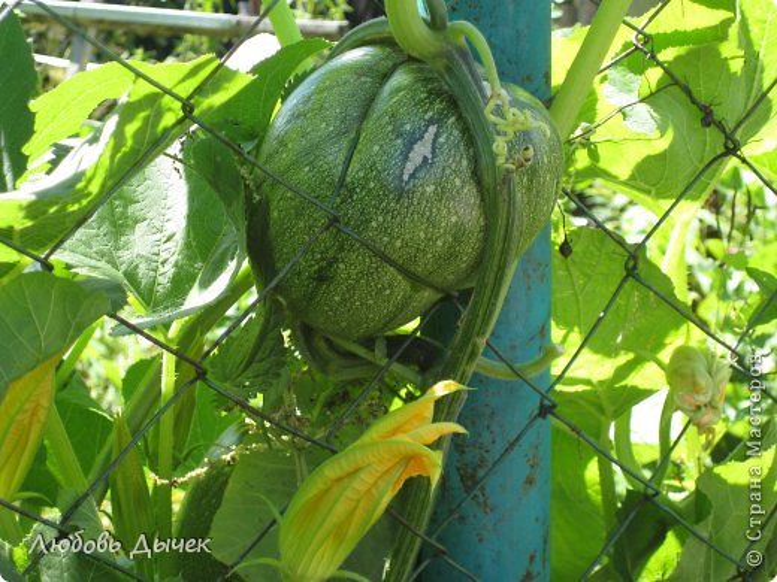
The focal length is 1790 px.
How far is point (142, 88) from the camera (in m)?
0.742
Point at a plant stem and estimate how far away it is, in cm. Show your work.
Location: (166, 452)
Opposite edges: (163, 575), (172, 324)
Size in the image = √((172 − 163)² + (575 − 324)²) = 251 px
Real size ≈ 12.6 cm
Distance = focal length × real size / size in the image = 1790 × 12.6 / 251 = 89.9 cm
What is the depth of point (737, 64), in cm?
102.4
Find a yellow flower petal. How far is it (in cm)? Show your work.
Location: (410, 414)
Opposite edges: (354, 443), (459, 384)
Size in the image = √((459 − 354)² + (443 − 384)²) = 120 px
Real size ≈ 5.3 cm
Distance = focal length × real size / size in the image = 1790 × 5.3 / 120 = 79.1 cm
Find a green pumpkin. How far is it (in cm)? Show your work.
Location: (380, 191)
Opposite edges: (278, 296), (511, 87)
Size in the image = √((511 − 278)² + (296 − 87)²) = 313 px
Real size ≈ 14.6 cm
Distance = focal length × real size / size in the image = 1790 × 14.6 / 313 = 83.5 cm
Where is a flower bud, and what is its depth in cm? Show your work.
Location: (698, 385)
Opposite edges: (688, 346), (710, 432)
Size in the image = √((710 − 688)² + (432 − 346)²) = 89 px
Real size ≈ 4.8 cm
Distance = focal length × real size / size in the image = 1790 × 4.8 / 89 = 96.5 cm
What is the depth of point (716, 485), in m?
1.010
